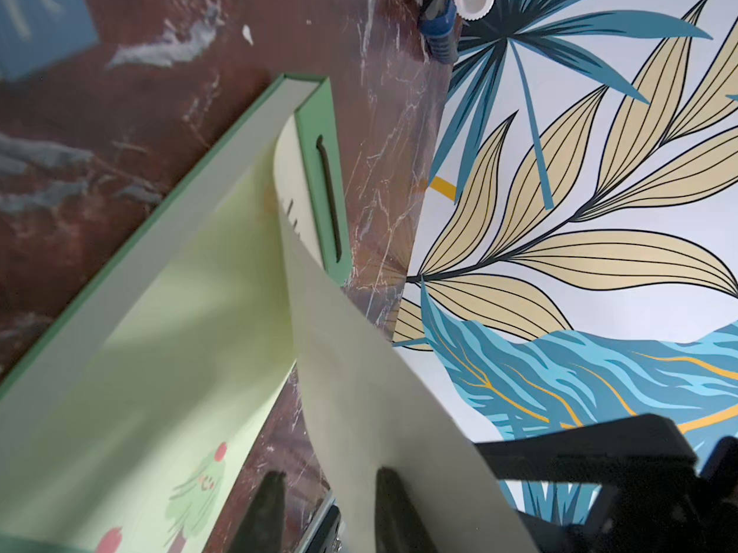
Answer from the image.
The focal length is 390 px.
**How far off is the spot at pixel 736,260 from whoever took this picture?**
459 mm

**By how much does the camera's distance to the spot at pixel 182,106 exceed its distance to the spot at pixel 32,115?**
31 mm

**What is the Euclidean distance between the spot at pixel 32,115 and the spot at pixel 549,448?**
151 mm

**Camera distance of the spot at pixel 471,274?**
540 mm

**When you look at this picture and think about how far things are from the camera, which would you say is nearer, the spot at pixel 549,448 or the spot at pixel 386,312?**
the spot at pixel 549,448

